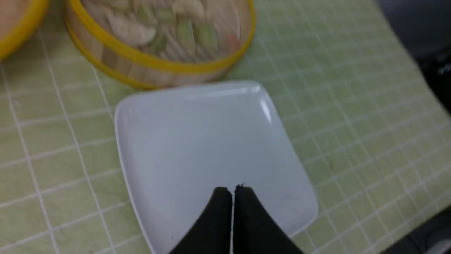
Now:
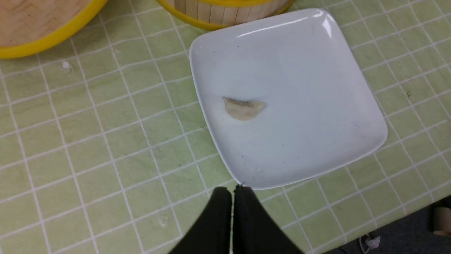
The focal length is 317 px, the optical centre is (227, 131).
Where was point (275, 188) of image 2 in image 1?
out of view
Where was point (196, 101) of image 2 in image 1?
[117, 169]
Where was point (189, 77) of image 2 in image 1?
[111, 139]
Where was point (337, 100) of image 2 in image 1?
[270, 172]
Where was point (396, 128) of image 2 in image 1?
[322, 202]
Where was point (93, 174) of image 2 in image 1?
out of view
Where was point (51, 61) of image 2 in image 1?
out of view
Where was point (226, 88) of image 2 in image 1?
[155, 155]
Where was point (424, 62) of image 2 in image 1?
[342, 137]
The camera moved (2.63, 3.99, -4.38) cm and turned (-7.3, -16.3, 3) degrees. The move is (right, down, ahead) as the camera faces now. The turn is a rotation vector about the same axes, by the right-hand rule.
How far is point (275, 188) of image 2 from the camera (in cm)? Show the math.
In image 1: out of view, so can't triangulate
Estimated depth ≈ 41.1 cm
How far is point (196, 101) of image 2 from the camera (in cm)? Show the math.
In image 1: (117, 169)
Lens distortion: small
Corrected for the turn = (117, 169) rotated by (7.3, 16.3, -3) degrees = (213, 130)
Disparity in y = 130 - 101 = 29 px
Pixels from centre = 130 - 131 = -1 px
Depth = (focal length * move down - pixels from centre * move ahead) / disparity = (317 * 3.99 - (-1) * (-4.38)) / 29 = (1264.83 - 4.38) / 29 = 1260.45 / 29 = 43.5 cm
